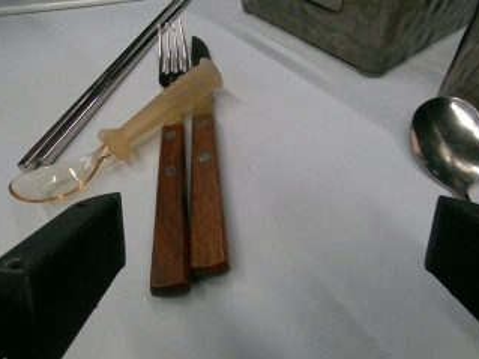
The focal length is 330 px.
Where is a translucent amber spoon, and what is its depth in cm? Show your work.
Position in the image: (45, 184)
Opposite edges: (21, 201), (220, 74)
Size in pixels = √((220 − 21)² + (201 − 74)²) = 236 px
Real size ≈ 12.6 cm
Distance = focal length × real size ÷ size in pixels = 330 × 12.6 ÷ 236 = 17.6 cm
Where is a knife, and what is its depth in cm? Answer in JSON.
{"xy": [209, 242], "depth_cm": 13.7}
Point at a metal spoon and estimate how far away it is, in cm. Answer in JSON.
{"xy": [448, 132], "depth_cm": 16.1}
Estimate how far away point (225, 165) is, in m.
0.177
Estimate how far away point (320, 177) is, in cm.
16.6
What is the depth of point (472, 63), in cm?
16.4
